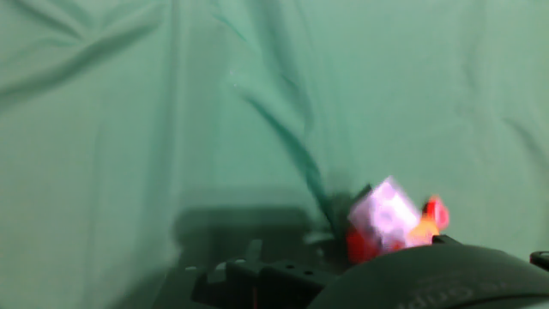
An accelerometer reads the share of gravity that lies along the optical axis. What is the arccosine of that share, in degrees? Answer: 10
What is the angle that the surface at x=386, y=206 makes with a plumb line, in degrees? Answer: 64
